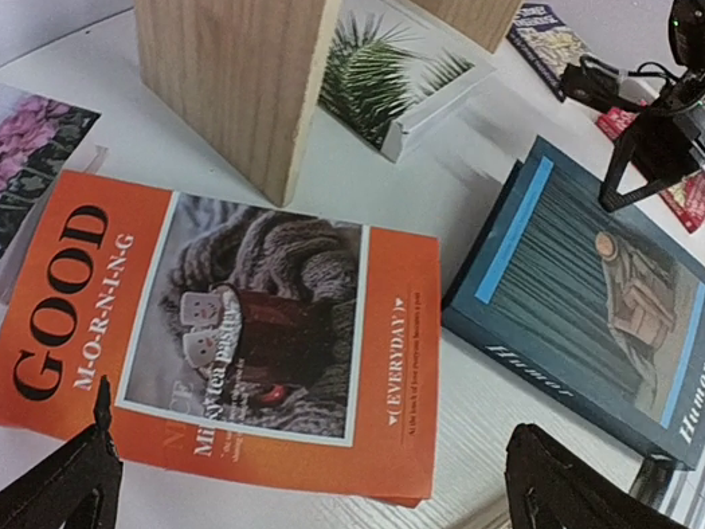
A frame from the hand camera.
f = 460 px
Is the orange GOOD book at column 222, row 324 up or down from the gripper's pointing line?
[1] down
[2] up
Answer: 1
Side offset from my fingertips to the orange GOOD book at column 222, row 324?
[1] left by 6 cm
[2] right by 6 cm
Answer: 1
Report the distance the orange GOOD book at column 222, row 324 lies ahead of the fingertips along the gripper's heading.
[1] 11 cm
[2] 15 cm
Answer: 2
